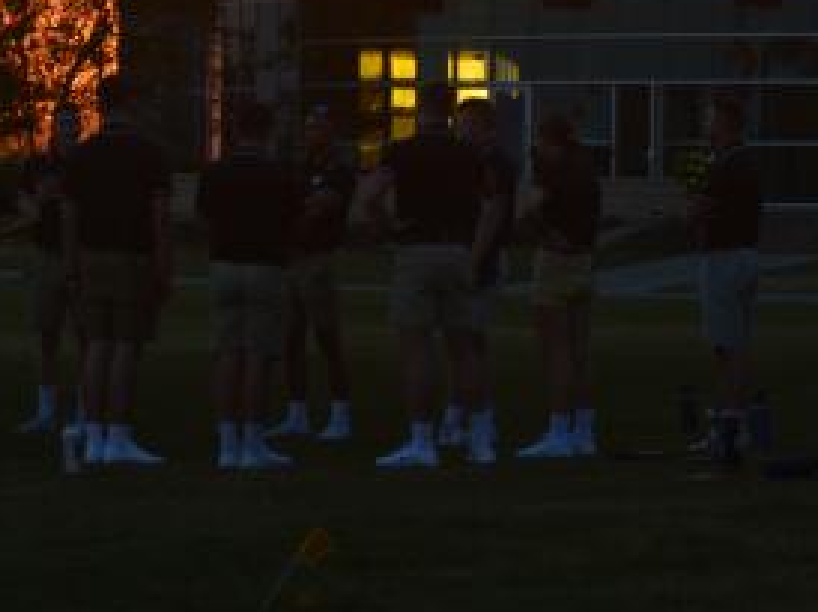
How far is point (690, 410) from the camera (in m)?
19.422
